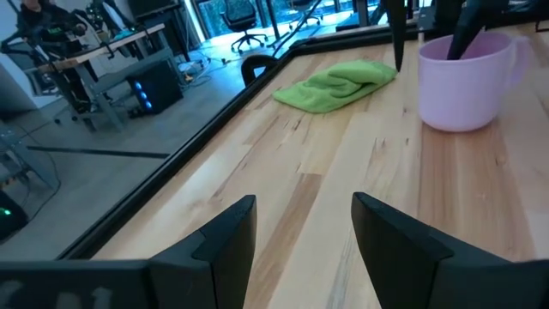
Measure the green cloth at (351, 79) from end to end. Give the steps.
True span ≈ 16.9 cm
Endpoints: (292, 106), (384, 65)
Apparent span = √((384 - 292)² + (106 - 65)²) = 101 px
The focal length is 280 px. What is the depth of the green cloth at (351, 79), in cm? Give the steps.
Distance from the camera = focal length × true span / apparent span = 280 × 16.9 / 101 = 46.9 cm
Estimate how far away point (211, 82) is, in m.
3.770
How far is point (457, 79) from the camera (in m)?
0.279
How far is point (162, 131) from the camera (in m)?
2.832
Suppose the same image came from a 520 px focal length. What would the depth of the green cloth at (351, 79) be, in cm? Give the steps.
Distance from the camera = focal length × true span / apparent span = 520 × 16.9 / 101 = 87.0 cm
